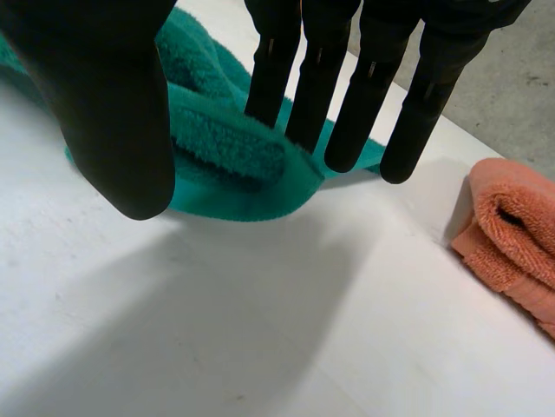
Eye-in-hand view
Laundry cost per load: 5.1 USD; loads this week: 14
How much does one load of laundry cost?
5.1 USD
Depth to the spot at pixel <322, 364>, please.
around 142 mm
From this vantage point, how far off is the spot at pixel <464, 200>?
around 330 mm
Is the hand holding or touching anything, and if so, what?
It seems to be at the teal cloth; a firm grip isn't clear
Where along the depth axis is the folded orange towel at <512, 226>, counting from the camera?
around 208 mm
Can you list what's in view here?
Teal cloth, folded orange towel, white table, black robotic fingers, grey floor
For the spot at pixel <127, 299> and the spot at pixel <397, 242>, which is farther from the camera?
the spot at pixel <397, 242>
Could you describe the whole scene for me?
A black robotic hand reaches in from the top of the view over a white surface, with a fuzzy teal cloth behind its fingers. A folded cloth in an orange shade sits off to the right, and a grey floor shows beyond the edge of the surface. The hand casts a soft shadow across the white surface.
